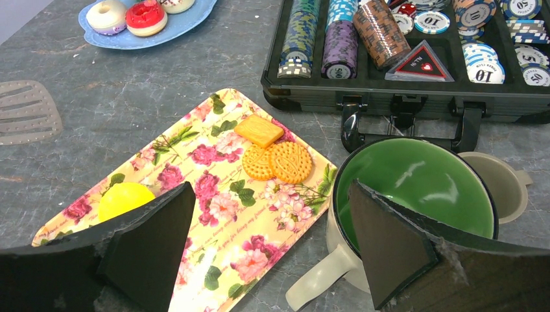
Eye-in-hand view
Q1. To help someone find the yellow biscuit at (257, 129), should I tell them to look right of the green-lined mug in the image?
A1. no

Q2. Which object has less sideways clearance from the picture's right border, the yellow biscuit or the green-lined mug?
A2. the green-lined mug

Q3. A list sorted from nearest to farthest from the camera puts the yellow biscuit before the green-lined mug. Is that order correct or wrong?
A3. wrong

Q4. Considering only the green-lined mug and the yellow biscuit, is the yellow biscuit in the foreground or the background?
A4. the background

